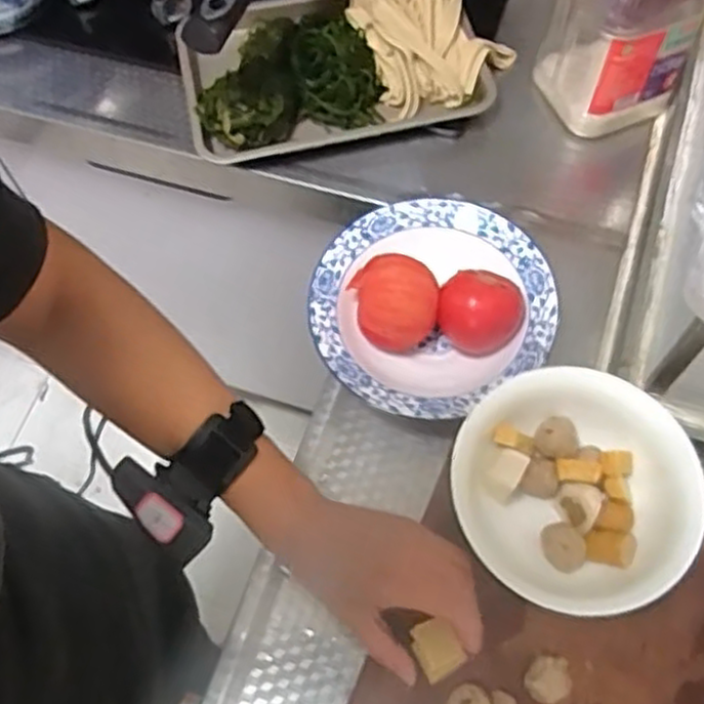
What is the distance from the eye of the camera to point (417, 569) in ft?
1.382

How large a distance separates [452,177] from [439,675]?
41.1 centimetres

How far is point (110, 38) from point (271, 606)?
615mm

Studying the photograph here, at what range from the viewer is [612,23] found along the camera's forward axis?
22.84 inches

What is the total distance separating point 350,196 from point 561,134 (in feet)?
0.659

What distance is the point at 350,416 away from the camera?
574mm

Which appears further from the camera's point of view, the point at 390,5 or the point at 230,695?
the point at 230,695

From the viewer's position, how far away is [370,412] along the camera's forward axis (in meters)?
0.574

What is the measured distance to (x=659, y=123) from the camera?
2.270ft

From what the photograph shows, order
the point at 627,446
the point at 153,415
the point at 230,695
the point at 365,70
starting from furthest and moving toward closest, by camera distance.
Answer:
the point at 230,695 > the point at 365,70 > the point at 627,446 > the point at 153,415

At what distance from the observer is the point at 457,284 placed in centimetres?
54.1

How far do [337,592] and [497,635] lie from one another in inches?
4.53

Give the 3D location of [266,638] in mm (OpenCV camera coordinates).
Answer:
(-87, 293, 779)

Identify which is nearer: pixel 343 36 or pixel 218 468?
pixel 218 468

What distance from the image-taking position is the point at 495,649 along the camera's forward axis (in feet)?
1.562

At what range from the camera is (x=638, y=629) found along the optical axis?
1.584ft

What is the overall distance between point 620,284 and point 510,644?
0.966 feet

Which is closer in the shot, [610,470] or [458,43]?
[610,470]

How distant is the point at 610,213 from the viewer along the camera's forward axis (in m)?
0.642

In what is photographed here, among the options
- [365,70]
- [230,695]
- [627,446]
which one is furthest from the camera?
[230,695]

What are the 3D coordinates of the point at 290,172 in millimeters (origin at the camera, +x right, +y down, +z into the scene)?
(-54, -158, 663)

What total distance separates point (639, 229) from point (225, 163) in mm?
358

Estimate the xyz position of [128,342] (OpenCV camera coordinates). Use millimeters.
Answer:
(-127, -5, 431)
